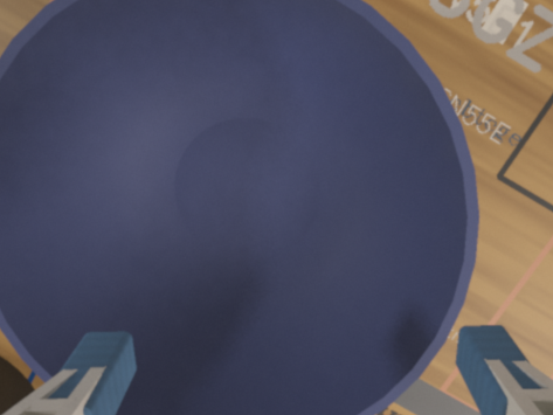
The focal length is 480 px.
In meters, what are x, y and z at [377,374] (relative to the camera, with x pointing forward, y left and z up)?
(0.142, -0.030, -0.049)

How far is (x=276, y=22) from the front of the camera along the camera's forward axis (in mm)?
138

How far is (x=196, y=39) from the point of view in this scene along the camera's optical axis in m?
0.15

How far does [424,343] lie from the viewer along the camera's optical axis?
130 millimetres

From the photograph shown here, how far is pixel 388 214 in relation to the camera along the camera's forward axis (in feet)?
0.52

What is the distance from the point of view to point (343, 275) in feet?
0.56

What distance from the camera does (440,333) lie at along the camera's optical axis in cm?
12.7

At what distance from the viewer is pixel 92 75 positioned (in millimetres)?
147

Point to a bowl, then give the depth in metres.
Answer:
(222, 199), 0.178 metres

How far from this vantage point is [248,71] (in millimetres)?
160
